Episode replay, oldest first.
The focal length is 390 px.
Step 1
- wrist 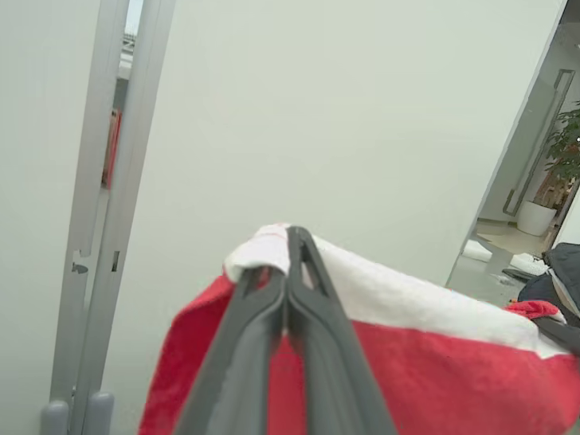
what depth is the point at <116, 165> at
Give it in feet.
1.7ft
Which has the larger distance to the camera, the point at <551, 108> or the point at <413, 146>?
the point at <551, 108>
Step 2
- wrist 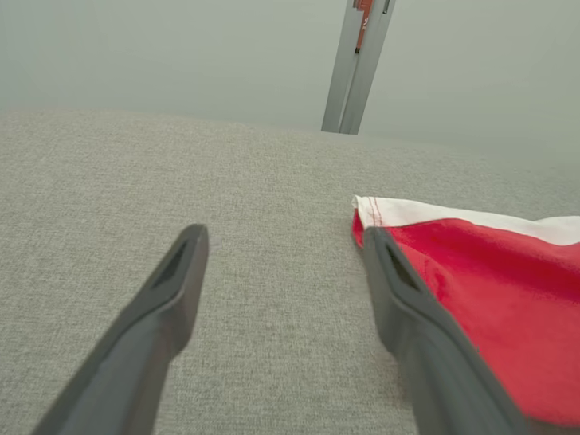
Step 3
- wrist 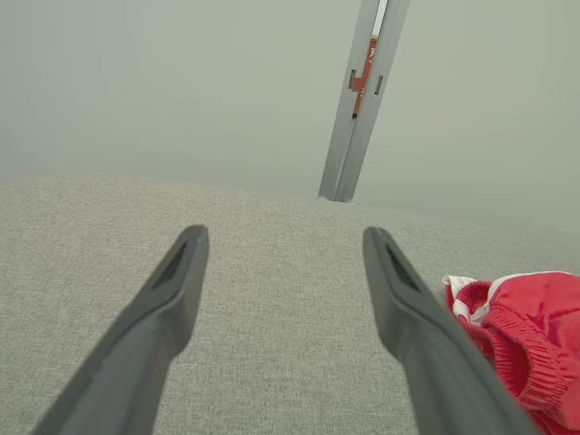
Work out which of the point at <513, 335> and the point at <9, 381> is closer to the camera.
the point at <9, 381>
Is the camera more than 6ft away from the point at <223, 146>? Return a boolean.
false
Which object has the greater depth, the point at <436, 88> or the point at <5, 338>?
the point at <436, 88>
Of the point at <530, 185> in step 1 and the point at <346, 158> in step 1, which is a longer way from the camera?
the point at <530, 185> in step 1
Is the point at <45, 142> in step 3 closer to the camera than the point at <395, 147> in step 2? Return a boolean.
false
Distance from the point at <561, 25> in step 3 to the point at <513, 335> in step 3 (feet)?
2.3ft
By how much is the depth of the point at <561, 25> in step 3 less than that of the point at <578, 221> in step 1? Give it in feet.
8.2ft
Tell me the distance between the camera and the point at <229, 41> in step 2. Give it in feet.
2.2ft
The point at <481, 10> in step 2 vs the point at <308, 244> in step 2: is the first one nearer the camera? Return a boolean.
false
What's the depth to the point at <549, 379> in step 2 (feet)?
0.6ft
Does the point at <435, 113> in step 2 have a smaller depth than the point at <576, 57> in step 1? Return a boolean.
true
